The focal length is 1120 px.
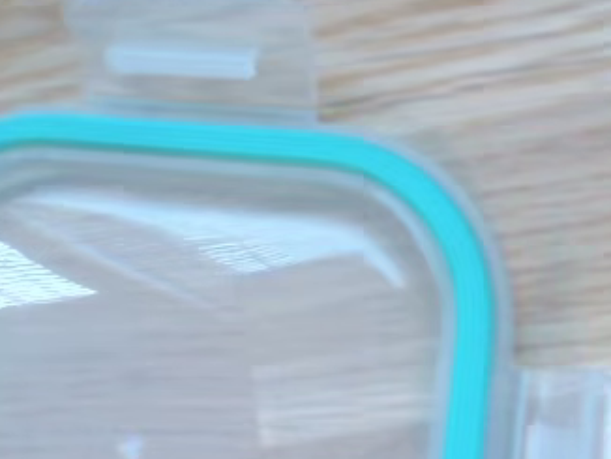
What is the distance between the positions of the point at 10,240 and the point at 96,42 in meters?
0.04

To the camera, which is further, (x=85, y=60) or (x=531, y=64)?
(x=85, y=60)

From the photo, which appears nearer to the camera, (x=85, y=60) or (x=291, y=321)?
(x=291, y=321)

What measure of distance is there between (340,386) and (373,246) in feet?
0.09

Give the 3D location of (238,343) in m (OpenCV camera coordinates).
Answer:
(-0.012, 0.021, 0.210)

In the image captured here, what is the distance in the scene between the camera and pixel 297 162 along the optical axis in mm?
211

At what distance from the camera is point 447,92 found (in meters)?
0.21

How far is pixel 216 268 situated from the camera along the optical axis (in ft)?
0.70

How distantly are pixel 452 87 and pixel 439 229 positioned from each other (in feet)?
0.10

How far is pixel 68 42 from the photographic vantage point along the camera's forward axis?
0.771 ft

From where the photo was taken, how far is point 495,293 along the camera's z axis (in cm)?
20.0

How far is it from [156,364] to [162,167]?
3.9cm

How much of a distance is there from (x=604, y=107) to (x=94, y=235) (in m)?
0.10

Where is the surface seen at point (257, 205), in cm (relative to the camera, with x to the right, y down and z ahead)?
(-0.9, -0.5, 21.5)

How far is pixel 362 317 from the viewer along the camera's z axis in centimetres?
20.5

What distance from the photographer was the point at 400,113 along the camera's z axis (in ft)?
0.70

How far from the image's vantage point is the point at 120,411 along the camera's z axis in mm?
212

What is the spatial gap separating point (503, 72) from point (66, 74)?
3.53 inches

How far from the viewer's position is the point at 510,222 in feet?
0.67

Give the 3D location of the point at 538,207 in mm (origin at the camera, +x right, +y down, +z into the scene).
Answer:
(42, -4, 202)
